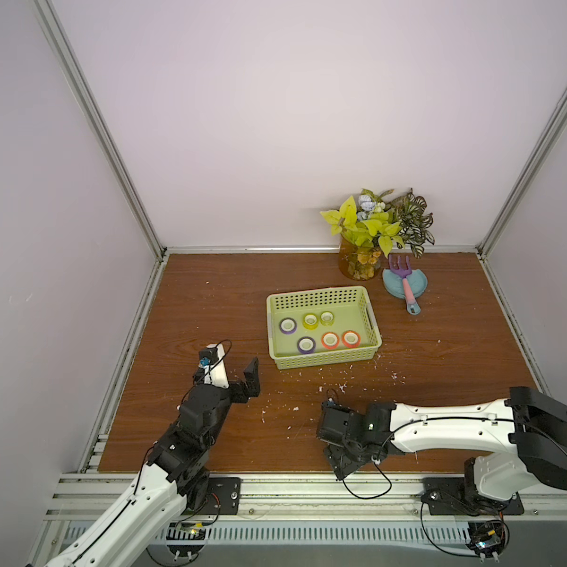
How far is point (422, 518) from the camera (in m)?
0.709
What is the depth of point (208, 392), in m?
0.625
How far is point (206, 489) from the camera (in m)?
0.687
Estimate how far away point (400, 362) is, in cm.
95.9
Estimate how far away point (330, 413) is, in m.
0.629
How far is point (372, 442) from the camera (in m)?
0.554
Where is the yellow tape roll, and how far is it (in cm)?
(310, 320), 103.3 cm
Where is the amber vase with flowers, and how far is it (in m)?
(367, 226), 0.935 m
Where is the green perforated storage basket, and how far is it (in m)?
(305, 329), 1.020 m
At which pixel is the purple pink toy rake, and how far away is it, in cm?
(405, 270), 116.6 cm
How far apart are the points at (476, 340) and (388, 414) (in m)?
0.566
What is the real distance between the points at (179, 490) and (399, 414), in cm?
39.6
